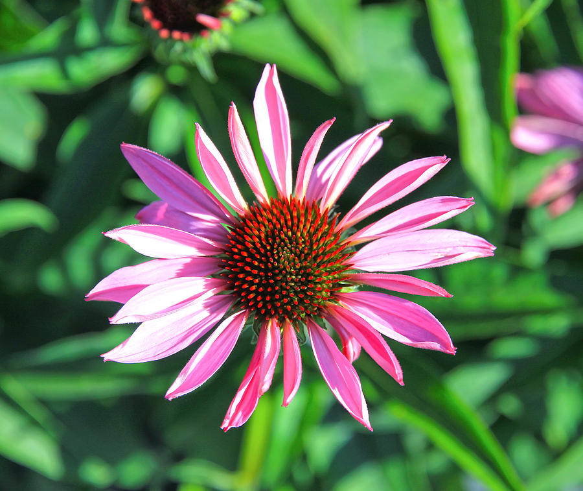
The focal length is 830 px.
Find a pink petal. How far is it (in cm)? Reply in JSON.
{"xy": [420, 250], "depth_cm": 18.9}
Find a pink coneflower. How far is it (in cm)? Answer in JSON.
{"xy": [282, 263], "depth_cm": 21.4}
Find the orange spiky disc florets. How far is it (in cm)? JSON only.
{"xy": [285, 260], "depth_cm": 21.4}
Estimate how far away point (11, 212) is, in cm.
23.8
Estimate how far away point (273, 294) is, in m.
0.21
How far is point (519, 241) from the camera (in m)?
0.28
